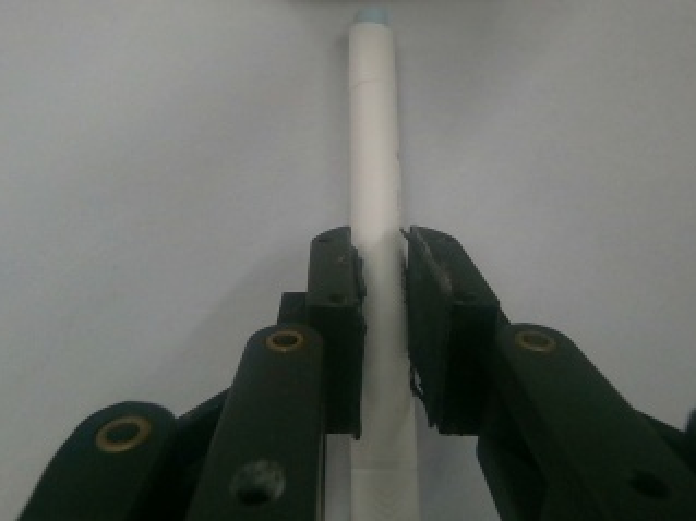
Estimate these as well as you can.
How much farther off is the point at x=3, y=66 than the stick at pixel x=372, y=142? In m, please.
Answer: The point at x=3, y=66 sits 0.030m further back.
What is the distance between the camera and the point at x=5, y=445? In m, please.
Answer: I'd say 0.098m.
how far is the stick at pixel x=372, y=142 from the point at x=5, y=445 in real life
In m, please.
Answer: Close to 0.103m.
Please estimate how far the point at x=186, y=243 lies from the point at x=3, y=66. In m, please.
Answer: The distance is about 0.084m.
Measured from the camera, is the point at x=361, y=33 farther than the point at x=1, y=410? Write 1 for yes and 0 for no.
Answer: 1
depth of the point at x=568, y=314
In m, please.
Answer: That's 0.113m.
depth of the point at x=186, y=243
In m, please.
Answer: Maybe 0.117m.
